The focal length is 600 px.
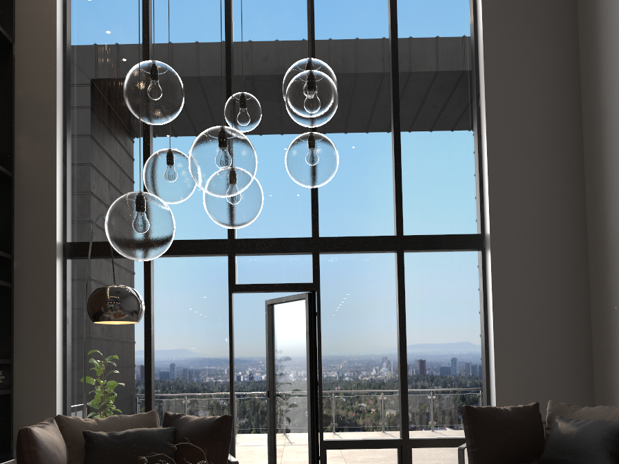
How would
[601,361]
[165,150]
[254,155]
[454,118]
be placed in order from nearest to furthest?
[254,155] < [165,150] < [601,361] < [454,118]

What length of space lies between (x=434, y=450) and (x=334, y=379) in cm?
123

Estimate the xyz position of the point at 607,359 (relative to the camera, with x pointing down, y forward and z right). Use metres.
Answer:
(1.18, 5.53, 2.77)

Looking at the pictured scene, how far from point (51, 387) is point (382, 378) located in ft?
10.8

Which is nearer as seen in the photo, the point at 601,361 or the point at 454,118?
the point at 601,361

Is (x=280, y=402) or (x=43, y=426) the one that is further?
(x=280, y=402)

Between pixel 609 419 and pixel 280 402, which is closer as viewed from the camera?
pixel 609 419

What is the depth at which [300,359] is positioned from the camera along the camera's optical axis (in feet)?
20.3

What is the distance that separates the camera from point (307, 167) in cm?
265

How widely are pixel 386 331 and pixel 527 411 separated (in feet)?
5.69

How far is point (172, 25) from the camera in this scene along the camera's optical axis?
6763 mm

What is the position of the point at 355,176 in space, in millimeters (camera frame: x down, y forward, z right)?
(-563, 6442, 480)

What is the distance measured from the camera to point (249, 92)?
261 inches

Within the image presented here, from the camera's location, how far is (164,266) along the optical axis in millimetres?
6208

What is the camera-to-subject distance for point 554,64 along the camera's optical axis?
6.44 meters

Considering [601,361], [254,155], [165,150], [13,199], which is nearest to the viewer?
[254,155]

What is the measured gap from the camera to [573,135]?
20.6 ft

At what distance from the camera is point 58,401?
5.68m

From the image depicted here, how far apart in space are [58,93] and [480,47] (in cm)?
430

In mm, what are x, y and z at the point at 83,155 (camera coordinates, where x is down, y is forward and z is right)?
(-783, 6444, -2356)

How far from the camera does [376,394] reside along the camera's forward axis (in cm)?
596

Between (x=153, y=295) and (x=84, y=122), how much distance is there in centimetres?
197

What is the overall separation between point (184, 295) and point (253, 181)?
400cm
